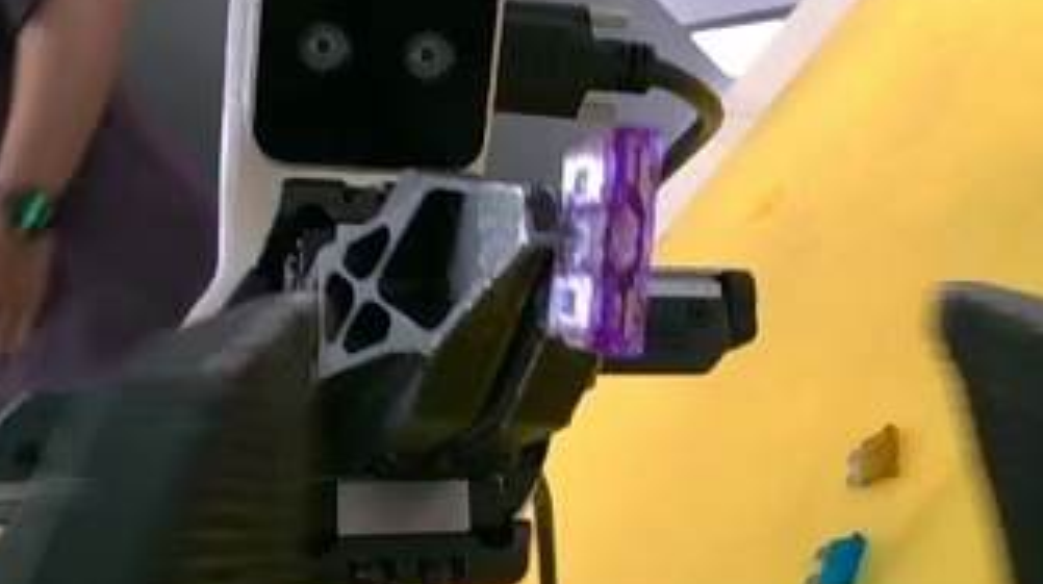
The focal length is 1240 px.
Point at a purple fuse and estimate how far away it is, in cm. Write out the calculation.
Pixel: (601, 282)
Opposite edges: (595, 350), (616, 129)
Size in pixels = sqrt((616 - 595)^2 + (350 - 129)^2) = 222 px
Actual size ≈ 1.8 cm
Depth = focal length * actual size / size in pixels = 1240 * 1.8 / 222 = 10.1 cm
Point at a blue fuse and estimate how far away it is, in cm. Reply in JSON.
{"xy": [844, 554], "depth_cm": 35.9}
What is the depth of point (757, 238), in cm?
56.6
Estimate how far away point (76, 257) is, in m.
1.107
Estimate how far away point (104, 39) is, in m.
1.058
